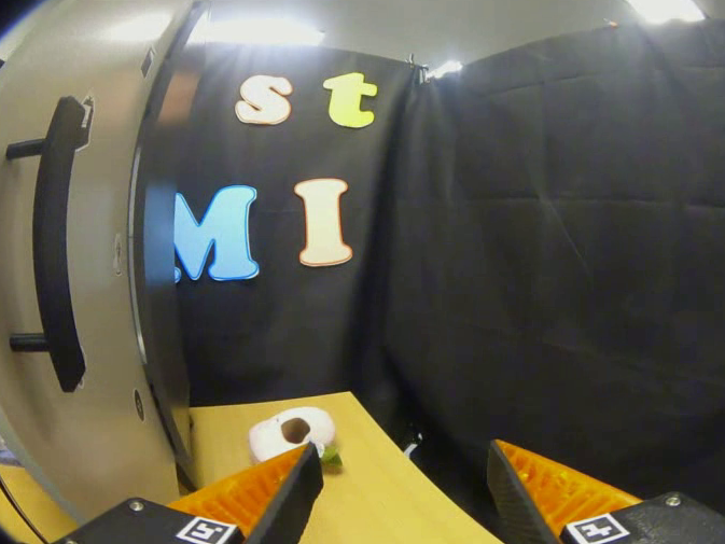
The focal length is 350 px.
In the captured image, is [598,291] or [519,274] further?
[519,274]

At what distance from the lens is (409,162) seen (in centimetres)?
107.5

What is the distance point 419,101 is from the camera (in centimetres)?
110.9

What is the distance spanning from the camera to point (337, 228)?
102.0cm

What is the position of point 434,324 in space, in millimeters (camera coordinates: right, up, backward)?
(193, -161, -895)

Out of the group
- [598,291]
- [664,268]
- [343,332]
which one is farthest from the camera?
[343,332]

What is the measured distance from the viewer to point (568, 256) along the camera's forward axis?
0.608 metres

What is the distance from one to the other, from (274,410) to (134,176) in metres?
0.610

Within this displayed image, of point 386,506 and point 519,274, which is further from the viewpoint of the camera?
point 519,274

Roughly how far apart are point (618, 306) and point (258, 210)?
35.97 inches

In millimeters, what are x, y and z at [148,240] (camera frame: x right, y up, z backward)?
(-294, 53, -401)

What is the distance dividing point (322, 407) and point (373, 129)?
3.241ft

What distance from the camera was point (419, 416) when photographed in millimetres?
922

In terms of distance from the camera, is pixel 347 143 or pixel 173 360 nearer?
pixel 173 360

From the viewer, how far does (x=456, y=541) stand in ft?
1.141

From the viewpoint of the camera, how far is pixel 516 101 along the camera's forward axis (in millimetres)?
756

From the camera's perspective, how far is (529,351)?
0.656m

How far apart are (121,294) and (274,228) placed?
2.104ft

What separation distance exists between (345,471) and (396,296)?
622mm

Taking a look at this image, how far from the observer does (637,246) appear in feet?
1.576

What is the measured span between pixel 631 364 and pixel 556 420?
216 mm

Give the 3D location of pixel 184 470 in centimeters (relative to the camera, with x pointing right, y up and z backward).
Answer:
(-31.0, -35.8, -42.1)

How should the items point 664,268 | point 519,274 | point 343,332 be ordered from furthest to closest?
point 343,332, point 519,274, point 664,268
